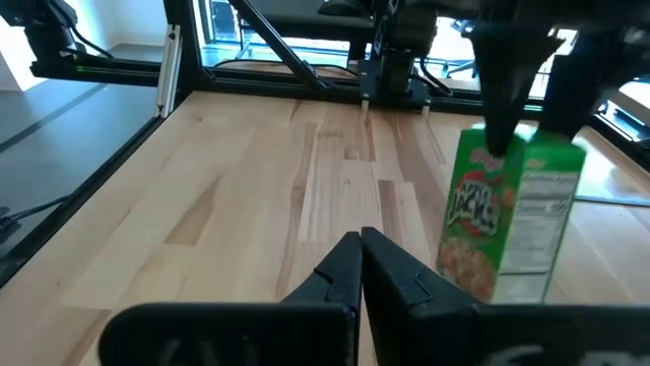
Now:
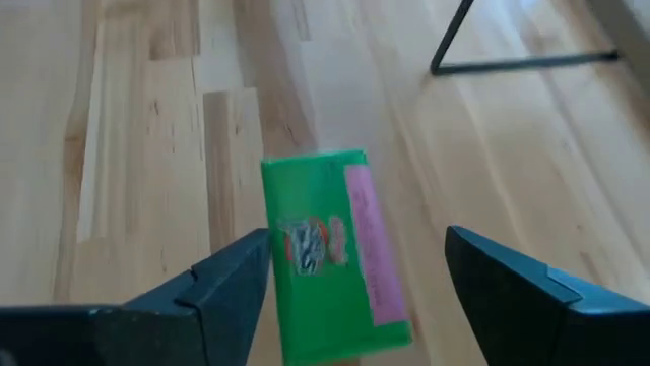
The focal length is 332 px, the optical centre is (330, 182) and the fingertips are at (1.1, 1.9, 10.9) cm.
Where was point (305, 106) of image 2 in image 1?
[446, 197]
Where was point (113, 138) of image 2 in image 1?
[321, 192]
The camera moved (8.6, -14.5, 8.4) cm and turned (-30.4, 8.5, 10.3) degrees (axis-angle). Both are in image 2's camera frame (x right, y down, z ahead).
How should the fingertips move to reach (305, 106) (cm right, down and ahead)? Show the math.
Match in image 1: (446, 197)
Lens distortion: small
Without the rotation = (446, 197) rotated by (30.4, -8.5, -10.3) degrees = (388, -9)
Disparity in y = -9 - 106 = -115 px
Pixels from centre = -9 - 182 = -191 px
Depth = (focal length * move down - pixels from centre * move ahead) / disparity = (332 * (-14.5) - (-191) * 8.4) / (-115) = (-4814 - (-1604.4)) / (-115) = -3209.6 / (-115) = 27.9 cm
Right of the camera = (x - centre x) * depth / focal length = (305 - 330) * 27.9 / 332 = -2.1 cm
Down from the camera = (y - centre y) * depth / focal length = (106 - 182) * 27.9 / 332 = -6.4 cm
From the fingertips = (right, down, depth) - fingertips = (-2.1, -6.4, 27.9) - (1.1, 1.9, 10.9) = (-3.2, -8.3, 17.0) cm
Would the fingertips close on that exact spot? no
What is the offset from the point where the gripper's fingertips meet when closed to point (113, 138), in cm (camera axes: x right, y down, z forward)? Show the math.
Match in image 1: (321, 192)
Lens distortion: small
Without the rotation = (321, 192) rotated by (30.4, -8.5, -10.3) degrees = (250, 7)
Disparity in x = 250 - 113 = 137 px
Pixels from centre = 250 - 330 = -80 px
Depth = (focal length * move right - pixels from centre * move ahead) / disparity = (332 * 8.6 - (-80) * 8.4) / 137 = (2855.2 - (-672)) / 137 = 3527.2 / 137 = 25.7 cm
Right of the camera ~ -17.0 cm
Down from the camera ~ -3.5 cm
From the fingertips = (right, down, depth) - fingertips = (-17.0, -3.5, 25.7) - (1.1, 1.9, 10.9) = (-18.1, -5.4, 14.8) cm
Would the fingertips close on that exact spot? no
